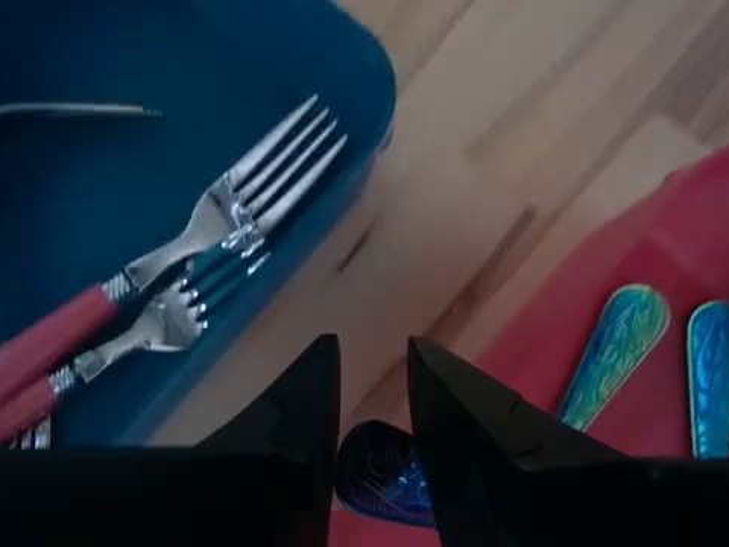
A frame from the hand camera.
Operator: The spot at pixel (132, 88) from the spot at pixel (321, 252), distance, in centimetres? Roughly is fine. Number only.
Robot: 10
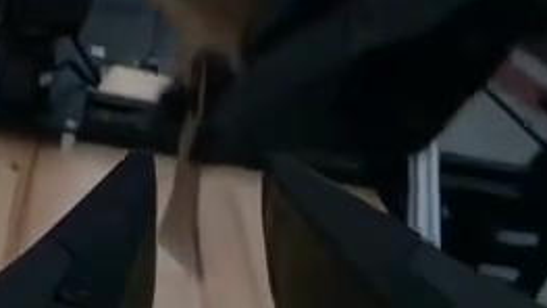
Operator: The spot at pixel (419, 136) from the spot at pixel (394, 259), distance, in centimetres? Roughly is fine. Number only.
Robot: 10
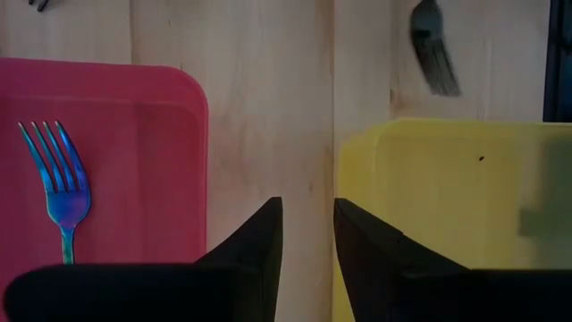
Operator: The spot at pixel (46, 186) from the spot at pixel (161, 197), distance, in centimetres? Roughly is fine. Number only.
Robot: 7
